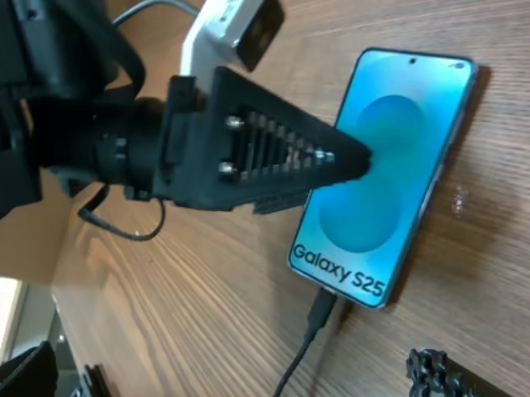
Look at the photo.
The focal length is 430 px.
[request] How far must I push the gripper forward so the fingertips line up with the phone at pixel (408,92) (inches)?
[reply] Roughly 7.3 inches
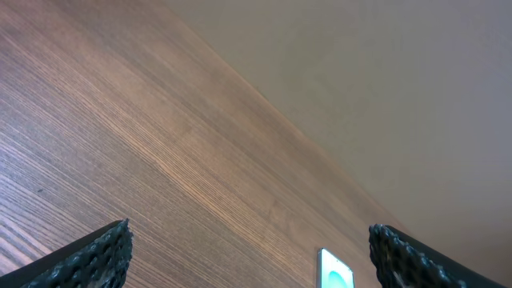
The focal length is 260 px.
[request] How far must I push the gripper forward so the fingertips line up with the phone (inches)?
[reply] Roughly 6.9 inches
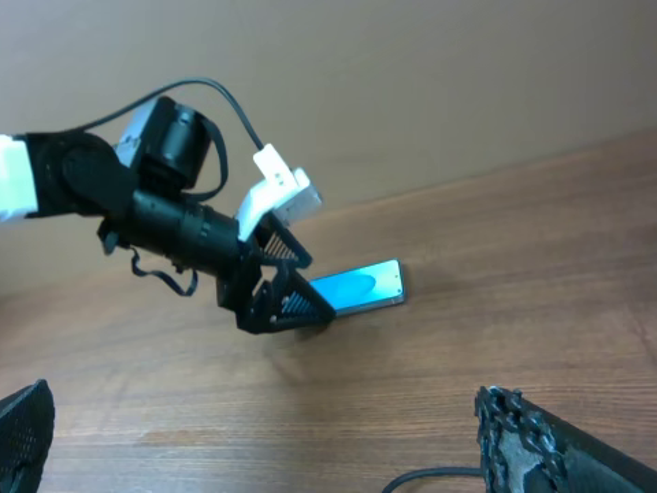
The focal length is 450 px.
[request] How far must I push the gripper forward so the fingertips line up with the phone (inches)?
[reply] Roughly 12.0 inches
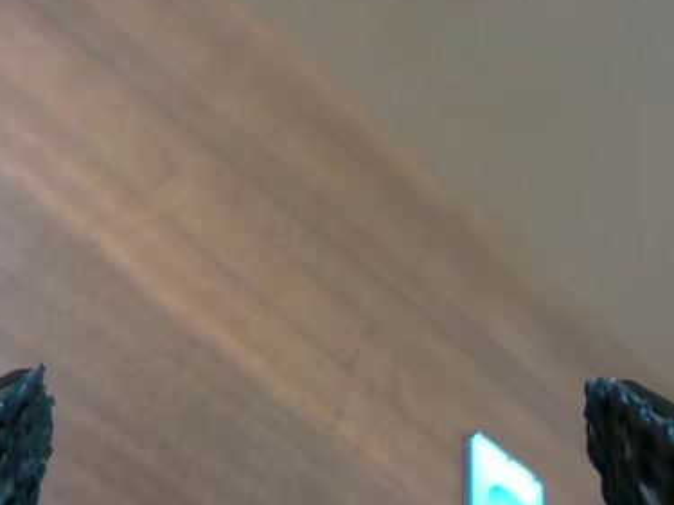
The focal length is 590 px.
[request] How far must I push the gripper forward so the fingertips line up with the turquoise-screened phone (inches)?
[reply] Roughly 7.1 inches
